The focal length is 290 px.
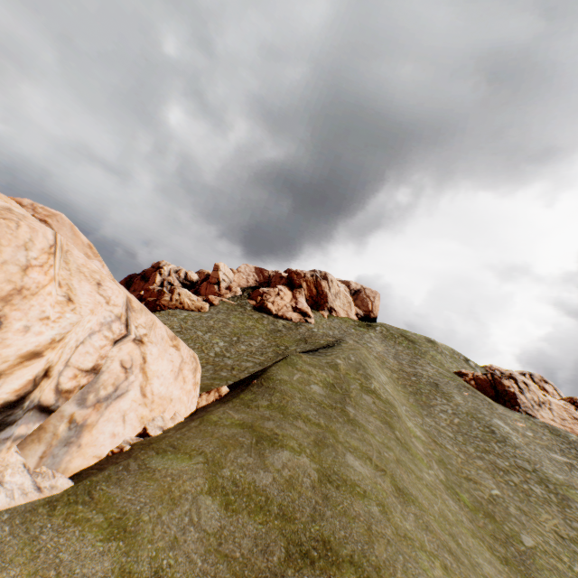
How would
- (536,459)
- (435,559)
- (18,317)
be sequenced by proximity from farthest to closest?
(536,459) > (435,559) > (18,317)

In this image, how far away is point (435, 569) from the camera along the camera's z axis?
941cm

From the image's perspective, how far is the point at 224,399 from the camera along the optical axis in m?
18.4

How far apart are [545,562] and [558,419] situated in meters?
35.7

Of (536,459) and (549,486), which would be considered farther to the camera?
(536,459)

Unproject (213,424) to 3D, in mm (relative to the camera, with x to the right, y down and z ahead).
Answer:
(-3568, 6430, 13672)

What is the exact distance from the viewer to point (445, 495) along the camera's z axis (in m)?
16.4

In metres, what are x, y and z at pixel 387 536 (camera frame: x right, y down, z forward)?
(3.33, 8.31, 9.73)

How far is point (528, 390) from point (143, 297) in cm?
6827

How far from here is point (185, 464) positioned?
10.3 m

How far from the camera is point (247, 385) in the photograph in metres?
19.9

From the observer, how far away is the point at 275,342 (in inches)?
1719

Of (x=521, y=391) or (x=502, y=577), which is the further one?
(x=521, y=391)

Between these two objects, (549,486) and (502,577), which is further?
(549,486)

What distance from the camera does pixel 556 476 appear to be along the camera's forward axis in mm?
23797

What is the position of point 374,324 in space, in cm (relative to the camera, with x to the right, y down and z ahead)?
(1934, 809, 6550)

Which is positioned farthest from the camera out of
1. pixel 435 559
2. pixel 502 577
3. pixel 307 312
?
pixel 307 312

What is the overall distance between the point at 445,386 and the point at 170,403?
38701mm

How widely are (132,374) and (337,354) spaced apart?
813 inches

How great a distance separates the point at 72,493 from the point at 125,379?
4842mm

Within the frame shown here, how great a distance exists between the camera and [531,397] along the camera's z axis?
4344 centimetres

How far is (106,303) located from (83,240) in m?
4.77

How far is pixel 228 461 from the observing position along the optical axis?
11094 mm
